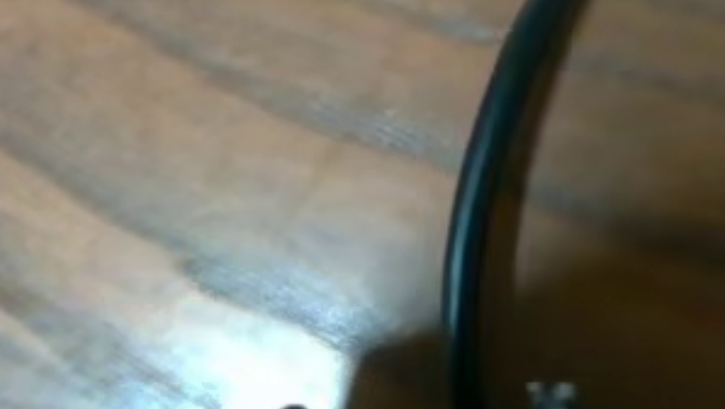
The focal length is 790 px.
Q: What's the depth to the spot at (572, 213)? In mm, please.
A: ~97 mm
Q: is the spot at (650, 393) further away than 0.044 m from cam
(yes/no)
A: Yes
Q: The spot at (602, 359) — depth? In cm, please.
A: ~9.7 cm
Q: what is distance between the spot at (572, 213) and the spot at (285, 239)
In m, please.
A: ~0.038 m
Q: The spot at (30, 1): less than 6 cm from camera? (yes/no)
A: No
